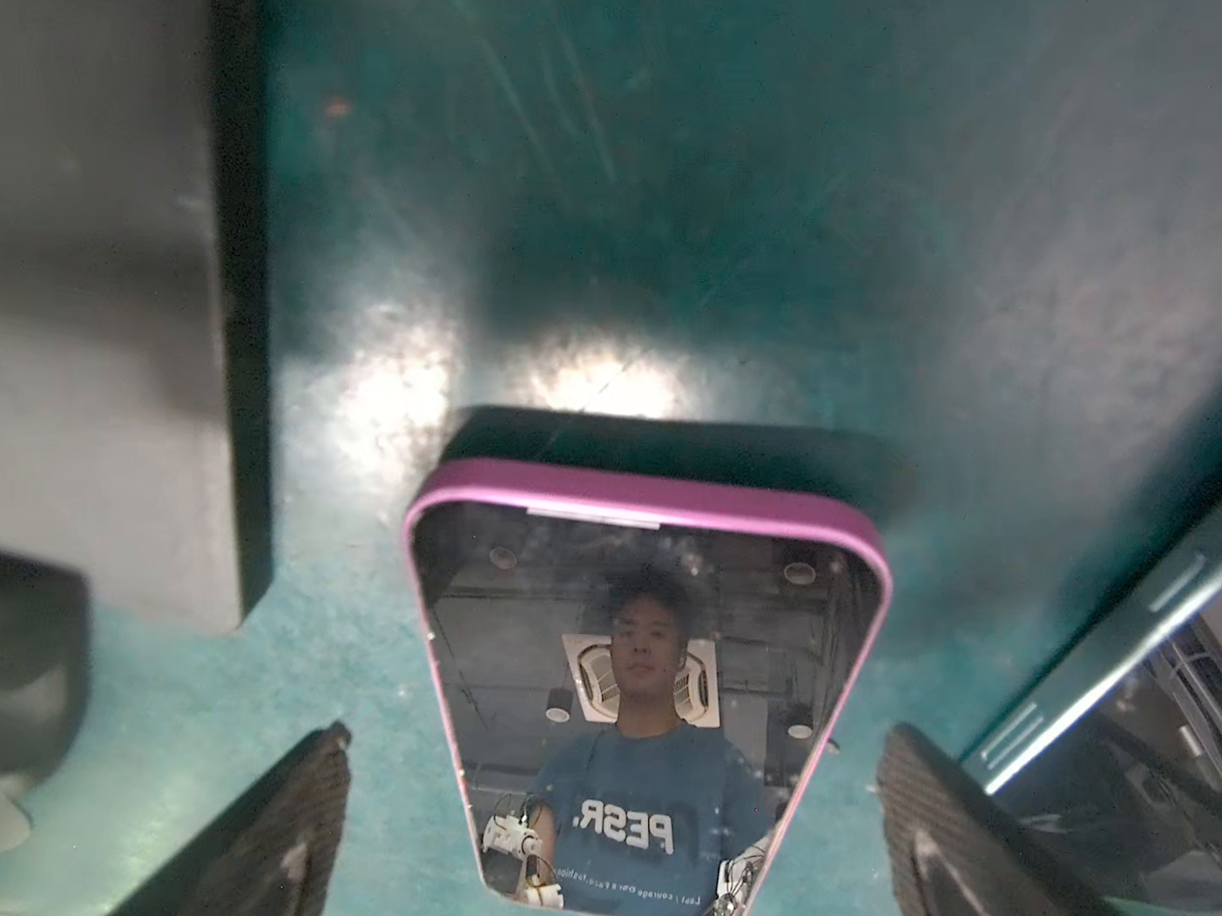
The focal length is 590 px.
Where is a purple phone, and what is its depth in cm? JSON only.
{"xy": [650, 621], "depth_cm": 9.4}
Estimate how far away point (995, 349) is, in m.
0.07
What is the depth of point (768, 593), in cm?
8.6
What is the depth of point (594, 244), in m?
0.07
